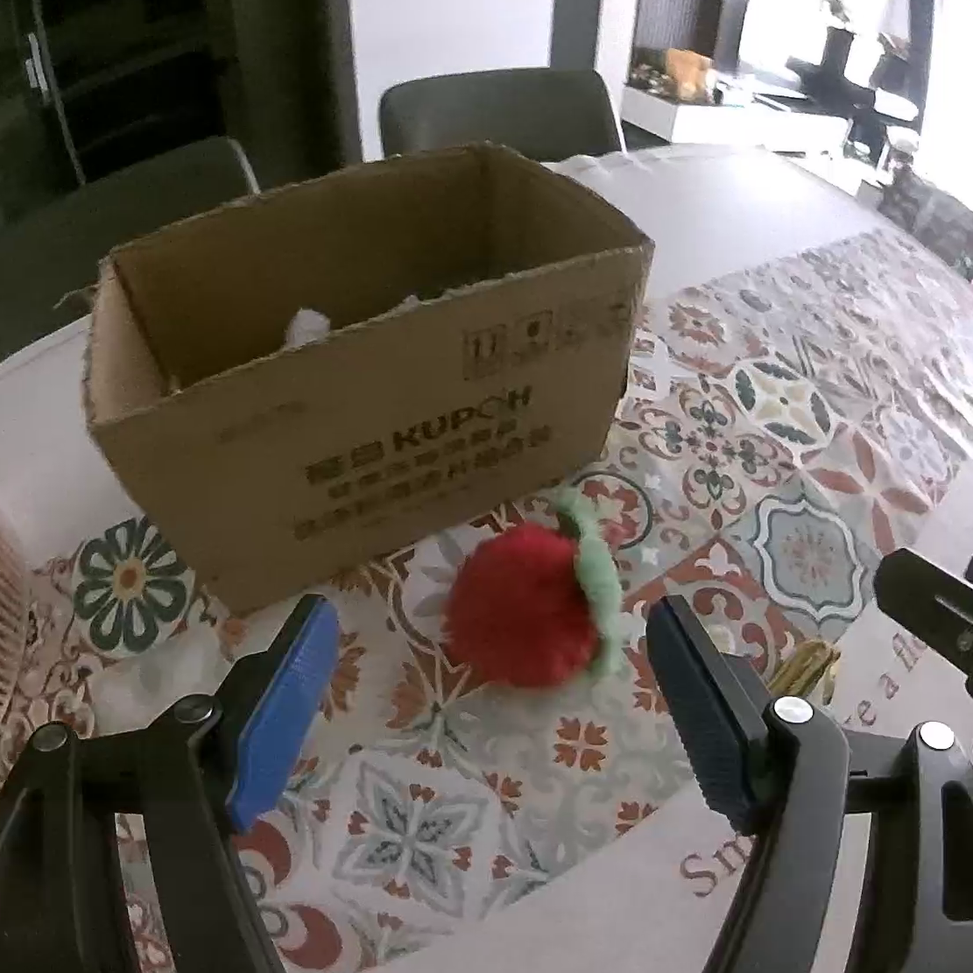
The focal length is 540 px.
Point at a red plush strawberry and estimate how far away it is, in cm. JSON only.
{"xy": [530, 615], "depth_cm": 21.1}
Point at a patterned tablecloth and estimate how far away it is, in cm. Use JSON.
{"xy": [806, 431], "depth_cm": 35.2}
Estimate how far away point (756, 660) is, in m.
0.252
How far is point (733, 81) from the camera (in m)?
2.352
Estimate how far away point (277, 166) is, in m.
1.322
